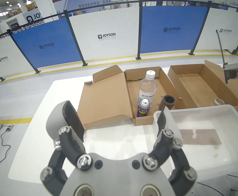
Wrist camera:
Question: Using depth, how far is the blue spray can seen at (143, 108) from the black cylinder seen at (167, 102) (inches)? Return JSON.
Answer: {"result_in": 4.5}

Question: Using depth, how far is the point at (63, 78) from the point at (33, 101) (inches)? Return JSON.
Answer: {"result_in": 32.1}

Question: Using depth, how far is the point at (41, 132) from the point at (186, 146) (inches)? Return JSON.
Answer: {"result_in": 24.1}

